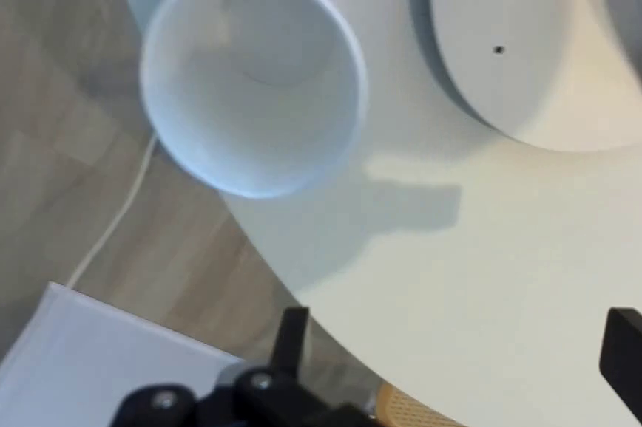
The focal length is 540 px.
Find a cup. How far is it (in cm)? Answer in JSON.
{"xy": [255, 83], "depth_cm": 32.4}
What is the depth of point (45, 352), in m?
1.173
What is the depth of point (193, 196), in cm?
118.3
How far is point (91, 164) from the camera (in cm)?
113.6
